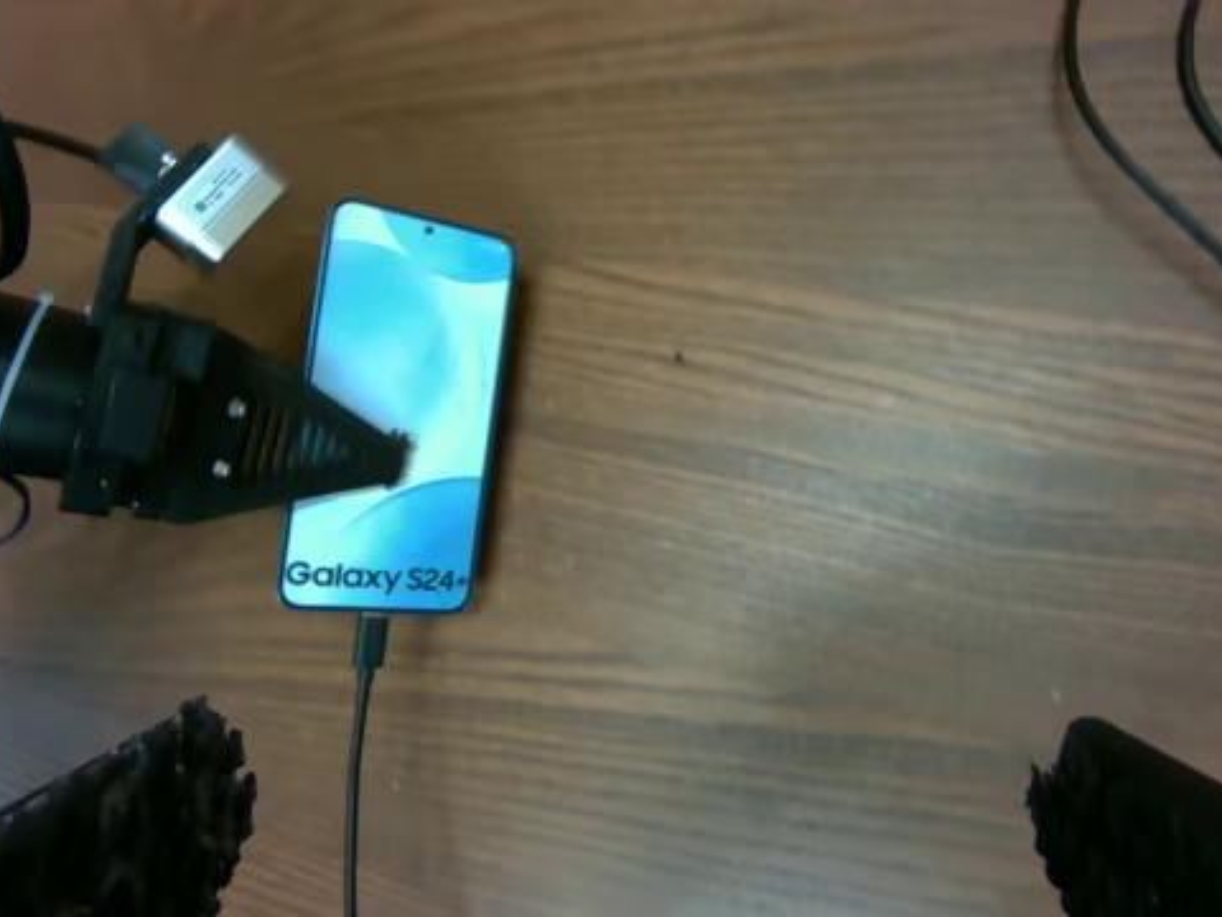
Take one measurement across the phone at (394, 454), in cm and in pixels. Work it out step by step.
Physical size ~ 16.0 cm
Endpoints: (374, 610), (425, 218)
Size in pixels = sqrt((425 - 374)**2 + (610 - 218)**2) = 395 px
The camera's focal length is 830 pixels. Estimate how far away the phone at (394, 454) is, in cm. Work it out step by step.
Distance = focal length * physical size / size in pixels = 830 * 16.0 / 395 = 33.6 cm
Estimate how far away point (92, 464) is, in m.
0.246
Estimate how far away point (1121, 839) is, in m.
0.082
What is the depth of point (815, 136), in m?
0.351
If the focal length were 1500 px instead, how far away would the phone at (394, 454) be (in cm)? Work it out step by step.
Distance = focal length * physical size / size in pixels = 1500 * 16.0 / 395 = 60.8 cm
